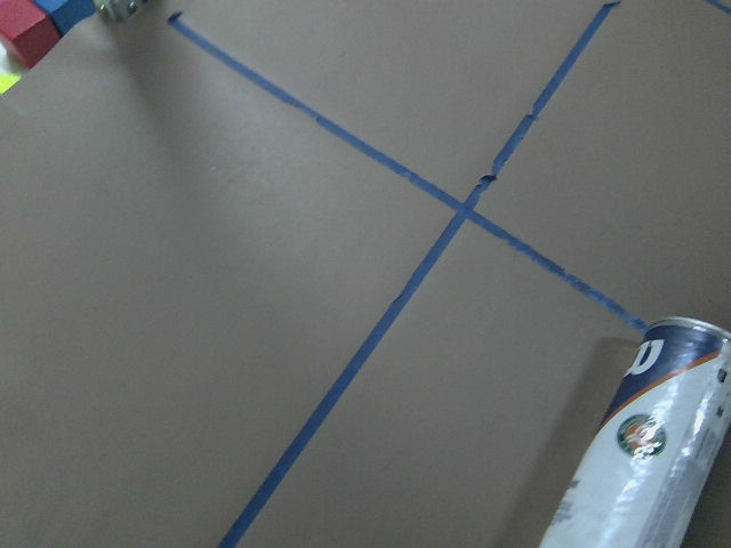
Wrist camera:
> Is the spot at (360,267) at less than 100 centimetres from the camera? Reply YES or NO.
YES
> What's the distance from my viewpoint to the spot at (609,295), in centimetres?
45.6 centimetres
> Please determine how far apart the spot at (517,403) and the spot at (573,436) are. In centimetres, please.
4.9 centimetres
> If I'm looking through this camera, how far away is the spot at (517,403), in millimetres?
417 millimetres
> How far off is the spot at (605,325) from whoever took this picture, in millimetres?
446 millimetres
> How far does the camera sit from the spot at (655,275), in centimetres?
46.6 centimetres
